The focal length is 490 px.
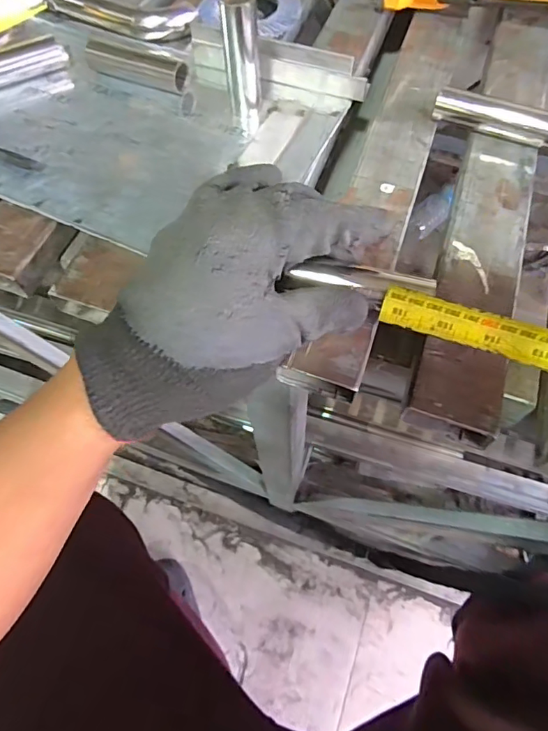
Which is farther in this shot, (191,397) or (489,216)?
(489,216)

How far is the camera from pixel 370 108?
1.207 feet

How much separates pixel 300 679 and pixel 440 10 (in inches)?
41.28

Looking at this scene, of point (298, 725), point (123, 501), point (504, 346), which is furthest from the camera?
point (123, 501)

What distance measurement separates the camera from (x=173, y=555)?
1.070m

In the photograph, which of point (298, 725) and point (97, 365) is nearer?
point (97, 365)

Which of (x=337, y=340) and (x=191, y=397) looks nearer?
(x=191, y=397)

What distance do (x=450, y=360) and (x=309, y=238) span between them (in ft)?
0.367

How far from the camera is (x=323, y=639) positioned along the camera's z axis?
995mm

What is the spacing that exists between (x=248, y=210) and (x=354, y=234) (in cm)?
5.8

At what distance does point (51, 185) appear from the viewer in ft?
1.123

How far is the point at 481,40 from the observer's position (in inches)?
15.99

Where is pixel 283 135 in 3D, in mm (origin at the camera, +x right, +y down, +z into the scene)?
(7, -174, 355)

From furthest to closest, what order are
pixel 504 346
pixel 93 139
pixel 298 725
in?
pixel 298 725 > pixel 93 139 > pixel 504 346

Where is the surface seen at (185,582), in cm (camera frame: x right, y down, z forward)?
(-16.9, 40.5, 100.1)

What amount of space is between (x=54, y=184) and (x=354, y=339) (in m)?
0.241

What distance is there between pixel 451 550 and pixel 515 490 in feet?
0.509

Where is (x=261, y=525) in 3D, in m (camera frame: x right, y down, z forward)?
(-0.026, 0.325, 1.075)

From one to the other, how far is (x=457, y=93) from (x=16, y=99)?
35.1 centimetres

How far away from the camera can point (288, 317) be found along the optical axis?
257 mm

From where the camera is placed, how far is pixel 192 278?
0.226 m

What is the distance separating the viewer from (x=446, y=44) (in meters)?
0.406

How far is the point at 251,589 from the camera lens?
1.041 metres
